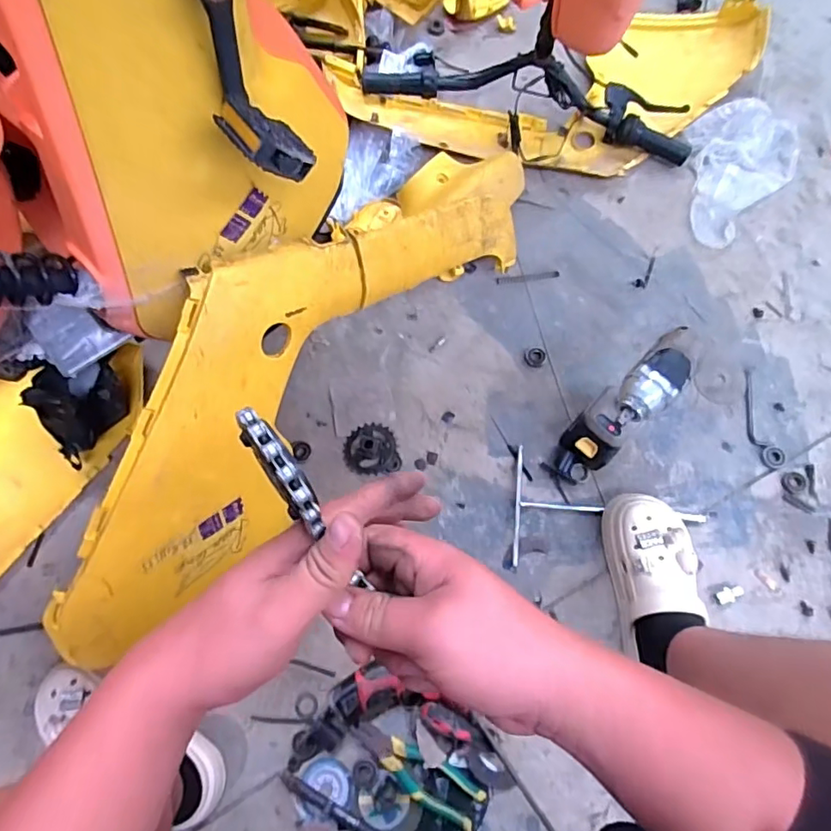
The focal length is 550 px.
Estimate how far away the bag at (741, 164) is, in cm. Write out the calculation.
Endpoints: (727, 102), (727, 246)
Actual size ≈ 27.5 cm
Size in the image = 246 − 102 = 144 px
Distance from the camera = focal length × actual size / size in the image = 550 × 27.5 / 144 = 105.0 cm
